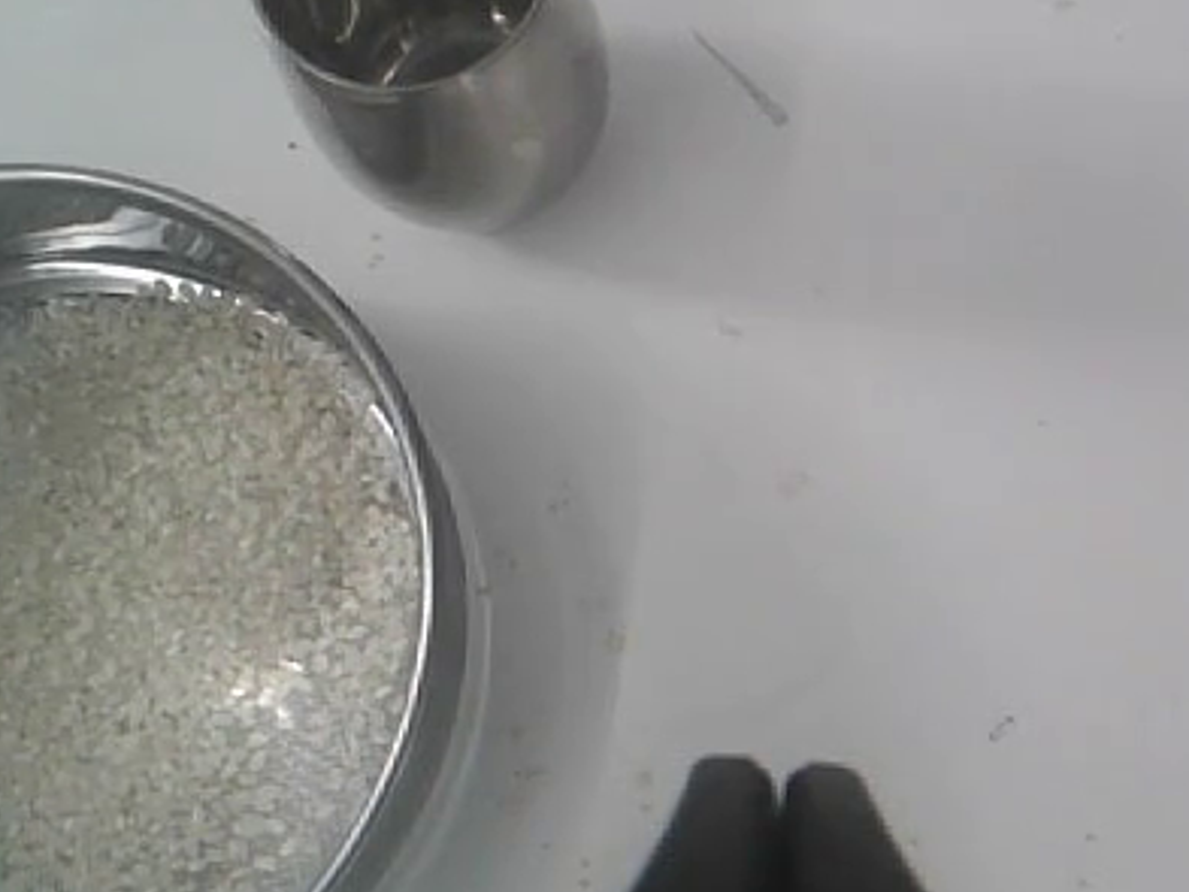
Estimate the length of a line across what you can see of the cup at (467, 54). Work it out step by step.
Real size ≈ 8.7 cm
Edge pixels: (273, 54), (606, 54)
Size in the image = 606 - 273 = 333 px
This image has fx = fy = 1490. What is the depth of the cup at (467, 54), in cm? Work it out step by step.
Distance from the camera = focal length · real size / size in the image = 1490 · 8.7 / 333 = 38.9 cm
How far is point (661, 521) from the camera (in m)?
0.392
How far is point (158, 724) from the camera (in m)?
0.382
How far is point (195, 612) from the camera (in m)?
0.390
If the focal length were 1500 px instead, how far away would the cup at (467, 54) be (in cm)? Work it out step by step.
Distance from the camera = focal length · real size / size in the image = 1500 · 8.7 / 333 = 39.2 cm
